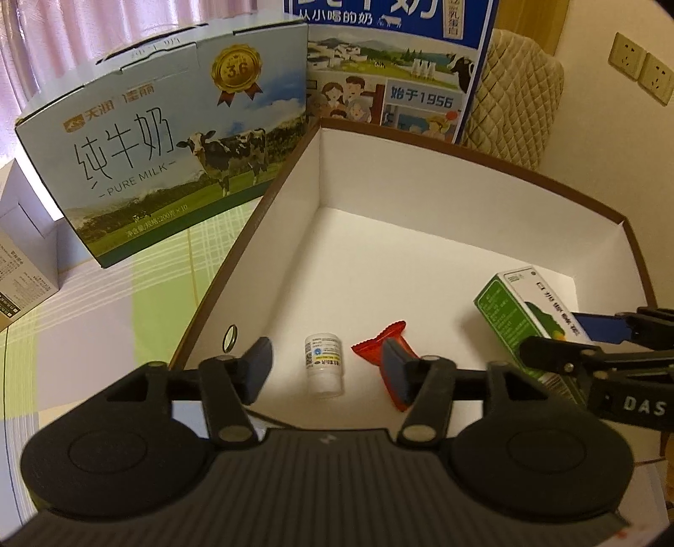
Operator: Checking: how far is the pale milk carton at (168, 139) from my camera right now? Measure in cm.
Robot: 24.2cm.
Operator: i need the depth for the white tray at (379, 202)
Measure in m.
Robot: Maybe 0.328m.
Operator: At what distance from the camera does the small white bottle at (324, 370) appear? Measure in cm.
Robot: Looks like 22.8cm.
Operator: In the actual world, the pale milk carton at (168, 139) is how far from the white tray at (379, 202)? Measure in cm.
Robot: I get 22.2cm.
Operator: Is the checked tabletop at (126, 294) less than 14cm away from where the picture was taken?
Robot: no
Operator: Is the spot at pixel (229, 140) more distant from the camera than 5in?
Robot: yes
